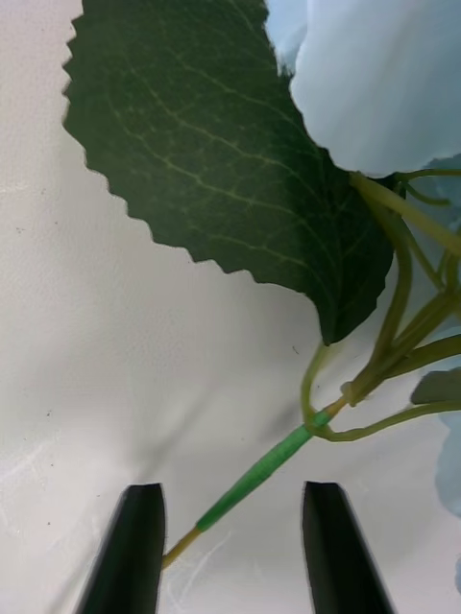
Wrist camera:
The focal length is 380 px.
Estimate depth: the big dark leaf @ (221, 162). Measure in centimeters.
6.7 centimeters
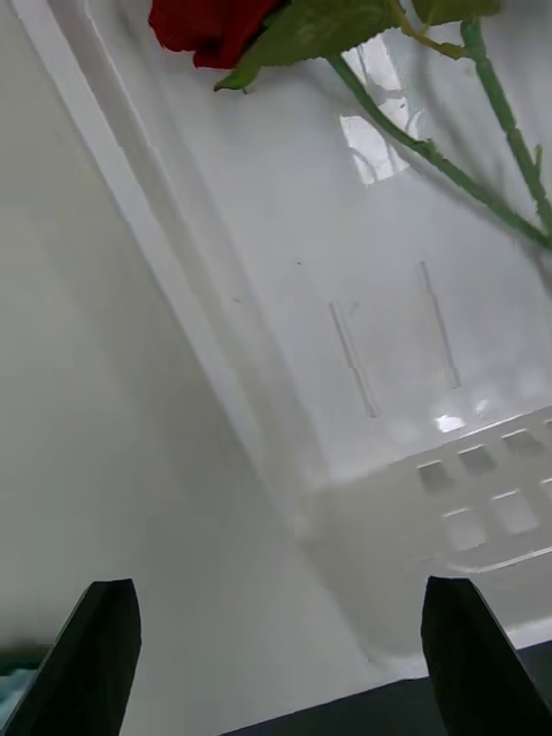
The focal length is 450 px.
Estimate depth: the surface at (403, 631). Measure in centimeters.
19.5 centimeters
